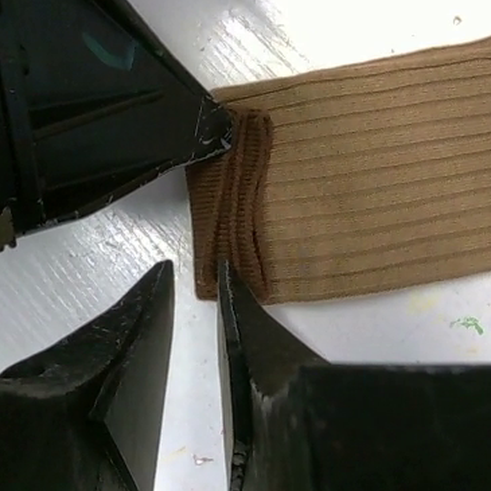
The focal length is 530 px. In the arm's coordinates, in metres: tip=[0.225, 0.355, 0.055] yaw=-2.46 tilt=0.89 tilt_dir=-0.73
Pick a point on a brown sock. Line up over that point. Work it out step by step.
Brown sock: at (458, 160)
Going straight down, the gripper lands at: (220, 263)
Error right in the picture: about 0.080 m
Error up in the picture: about 0.035 m
Picture right, in the arm's axes = (cos(yaw), sin(yaw)) = (cos(-2.46), sin(-2.46)) = (-0.777, -0.630)
Picture up, in the arm's axes = (-sin(yaw), cos(yaw)) = (0.630, -0.777)
Move = error right * picture right + error up * picture up = 0.080 * (-0.777, -0.630) + 0.035 * (0.630, -0.777) = (-0.040, -0.078) m
Target = tip + move = (0.225, 0.355) + (-0.040, -0.078) = (0.185, 0.277) m
Distance to move = sqrt((-0.040)^2 + (-0.078)^2) = 0.088 m
Lined up before the move (within 0.02 m)? 0.088 >= 0.02, so no
